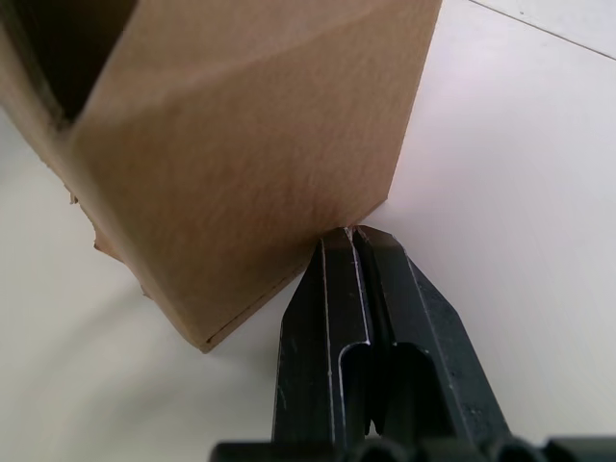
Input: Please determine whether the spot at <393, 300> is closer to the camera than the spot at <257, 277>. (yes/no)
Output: yes
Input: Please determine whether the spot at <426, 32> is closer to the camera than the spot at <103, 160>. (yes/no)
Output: no
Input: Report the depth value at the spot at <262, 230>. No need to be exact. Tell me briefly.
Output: Roughly 3 inches from the viewpoint.
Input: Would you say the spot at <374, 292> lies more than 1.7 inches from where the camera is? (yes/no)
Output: yes
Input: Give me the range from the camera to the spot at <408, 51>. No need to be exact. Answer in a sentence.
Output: The spot at <408, 51> sits about 3 inches away.
